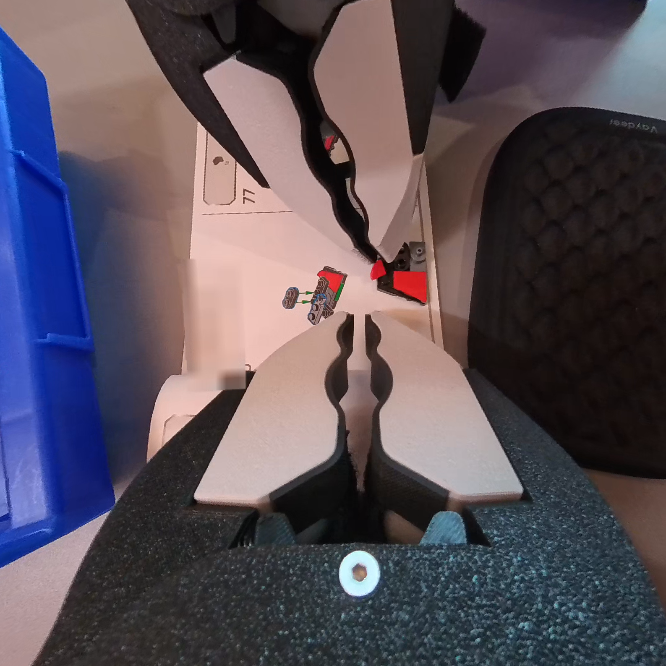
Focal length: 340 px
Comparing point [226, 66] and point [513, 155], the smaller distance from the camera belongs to point [226, 66].
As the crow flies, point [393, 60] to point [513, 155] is 0.107 m.
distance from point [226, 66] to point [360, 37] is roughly 0.043 m
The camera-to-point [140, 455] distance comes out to 0.162 m.
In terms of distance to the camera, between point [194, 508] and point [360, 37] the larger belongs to point [360, 37].
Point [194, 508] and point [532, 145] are 0.206 m apart.
